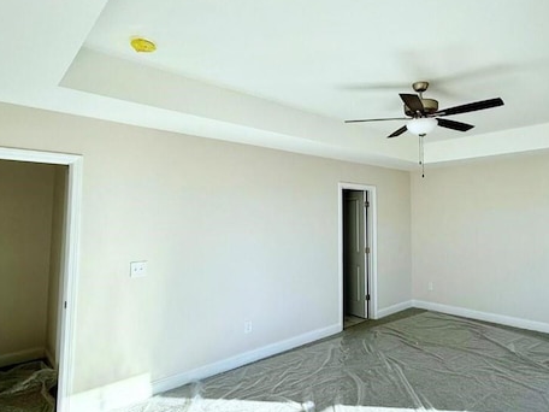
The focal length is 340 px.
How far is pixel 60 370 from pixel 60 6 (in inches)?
102

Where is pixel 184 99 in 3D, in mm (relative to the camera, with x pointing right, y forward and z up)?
(-709, 2936, 845)

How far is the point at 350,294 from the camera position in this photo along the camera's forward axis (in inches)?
223

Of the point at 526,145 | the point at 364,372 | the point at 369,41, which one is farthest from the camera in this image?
the point at 526,145

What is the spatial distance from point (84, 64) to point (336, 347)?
3.73m

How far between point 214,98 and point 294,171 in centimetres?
155

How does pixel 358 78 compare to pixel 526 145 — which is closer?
pixel 358 78

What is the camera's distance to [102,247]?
298 centimetres

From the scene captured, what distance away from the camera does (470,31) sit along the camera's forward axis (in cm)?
218

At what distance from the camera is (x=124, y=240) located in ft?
10.2

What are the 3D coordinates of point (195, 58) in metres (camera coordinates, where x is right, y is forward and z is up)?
(-0.56, 2.65, 1.05)

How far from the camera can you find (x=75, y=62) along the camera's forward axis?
251 centimetres

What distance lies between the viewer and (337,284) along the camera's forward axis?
186 inches

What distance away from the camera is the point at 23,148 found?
274 cm

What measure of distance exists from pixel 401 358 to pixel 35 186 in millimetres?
4685

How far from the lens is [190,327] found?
340 cm

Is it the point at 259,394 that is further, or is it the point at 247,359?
the point at 247,359

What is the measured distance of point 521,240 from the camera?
4693 mm

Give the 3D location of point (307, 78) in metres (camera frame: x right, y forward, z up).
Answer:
(0.29, 2.96, 1.05)

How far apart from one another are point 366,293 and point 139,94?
14.1 ft

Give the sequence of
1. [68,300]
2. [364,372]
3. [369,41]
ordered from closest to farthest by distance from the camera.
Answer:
[369,41] < [68,300] < [364,372]

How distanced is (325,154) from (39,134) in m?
2.97
